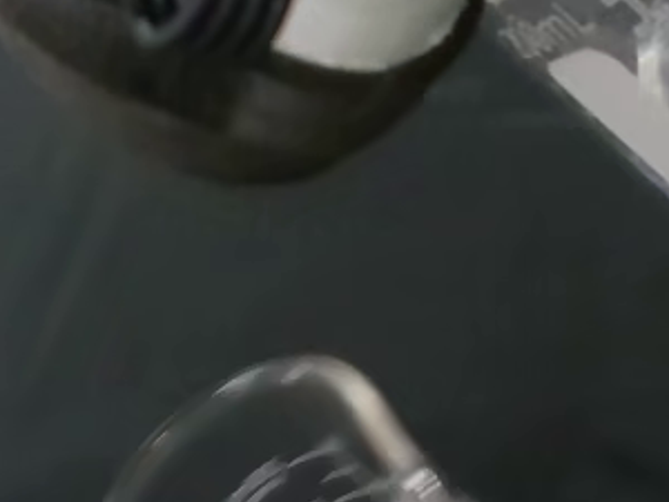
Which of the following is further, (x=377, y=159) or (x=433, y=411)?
(x=377, y=159)

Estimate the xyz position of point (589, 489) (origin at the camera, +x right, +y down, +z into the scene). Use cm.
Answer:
(6.4, 6.0, 33.3)

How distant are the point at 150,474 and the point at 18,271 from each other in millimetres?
311

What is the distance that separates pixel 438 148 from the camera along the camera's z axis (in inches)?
18.31

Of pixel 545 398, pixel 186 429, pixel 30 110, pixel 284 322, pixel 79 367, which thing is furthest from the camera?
pixel 30 110

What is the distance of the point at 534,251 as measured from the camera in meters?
0.40

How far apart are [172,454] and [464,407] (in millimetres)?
120

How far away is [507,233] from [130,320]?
156 mm

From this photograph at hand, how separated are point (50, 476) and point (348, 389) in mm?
239

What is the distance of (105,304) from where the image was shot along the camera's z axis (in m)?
0.52

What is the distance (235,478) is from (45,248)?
30.5 centimetres

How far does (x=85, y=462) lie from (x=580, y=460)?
188 millimetres

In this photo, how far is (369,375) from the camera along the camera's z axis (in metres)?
0.41

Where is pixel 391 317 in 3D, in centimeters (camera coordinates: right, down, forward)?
(1.7, 2.1, 42.0)

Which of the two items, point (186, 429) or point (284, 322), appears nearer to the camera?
point (186, 429)

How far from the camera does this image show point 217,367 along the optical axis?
45.4 centimetres

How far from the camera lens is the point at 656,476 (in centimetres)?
32.4

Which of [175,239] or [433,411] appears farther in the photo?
[175,239]

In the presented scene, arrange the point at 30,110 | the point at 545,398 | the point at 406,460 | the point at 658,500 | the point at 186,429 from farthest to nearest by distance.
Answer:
the point at 30,110 > the point at 545,398 > the point at 658,500 > the point at 186,429 > the point at 406,460

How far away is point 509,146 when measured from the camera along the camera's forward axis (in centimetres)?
44.4

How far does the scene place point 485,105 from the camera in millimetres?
467

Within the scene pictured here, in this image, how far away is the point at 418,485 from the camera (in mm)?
236

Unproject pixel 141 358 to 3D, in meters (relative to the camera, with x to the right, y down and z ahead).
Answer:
(-0.067, 0.038, 0.482)
